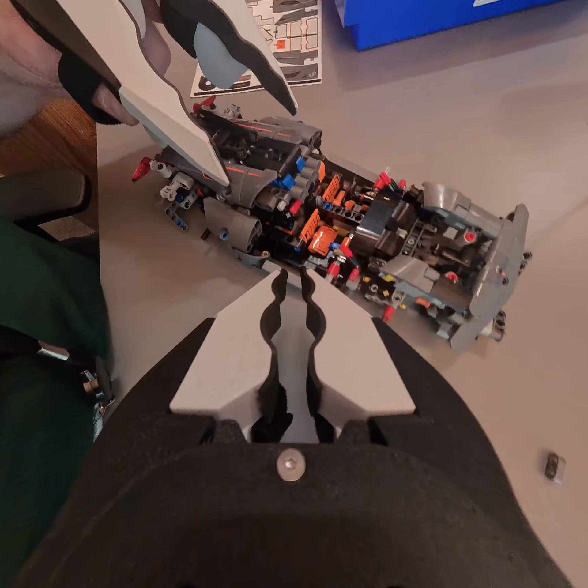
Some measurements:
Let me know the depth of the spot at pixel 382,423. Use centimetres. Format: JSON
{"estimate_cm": 6.1}
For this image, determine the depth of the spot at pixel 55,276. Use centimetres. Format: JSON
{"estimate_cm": 19.4}
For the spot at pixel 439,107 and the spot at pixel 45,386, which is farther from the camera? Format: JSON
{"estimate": "spot at pixel 439,107"}
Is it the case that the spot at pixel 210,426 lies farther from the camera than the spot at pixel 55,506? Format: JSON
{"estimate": false}
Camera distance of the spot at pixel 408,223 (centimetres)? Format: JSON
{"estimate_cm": 16.8}
